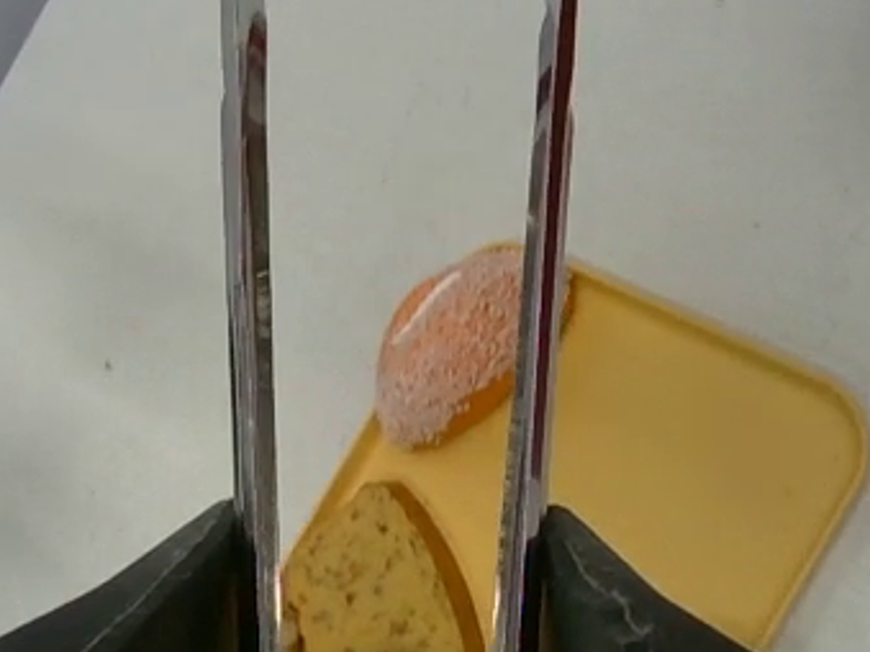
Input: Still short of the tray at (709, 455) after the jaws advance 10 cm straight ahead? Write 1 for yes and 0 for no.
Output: 1
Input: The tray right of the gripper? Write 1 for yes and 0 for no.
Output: 1
